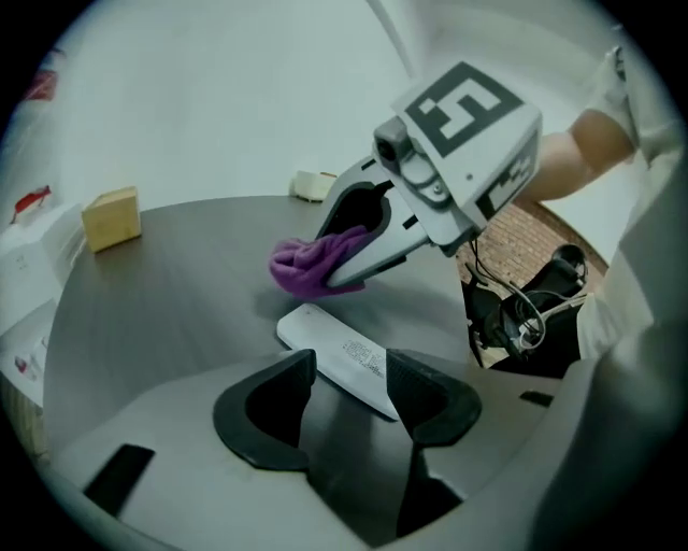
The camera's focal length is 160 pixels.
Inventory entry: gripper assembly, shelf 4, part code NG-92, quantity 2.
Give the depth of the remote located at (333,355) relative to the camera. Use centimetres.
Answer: 12.2 centimetres
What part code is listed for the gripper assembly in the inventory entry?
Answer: The part code listed for the gripper assembly is NG-92.
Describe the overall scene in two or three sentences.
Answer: A hand-held gripper with black-and-white square markers holds a crumpled cloth above a dark, rounded tabletop. A long, pale object lies on the table between the dark jaws of a second gripper in the foreground. A person's arm is visible on the right, with cables and a black item below it, and a small box-shaped block sits on the left of the table.
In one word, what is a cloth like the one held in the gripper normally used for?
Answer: Cleaning
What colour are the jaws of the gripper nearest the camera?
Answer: Black
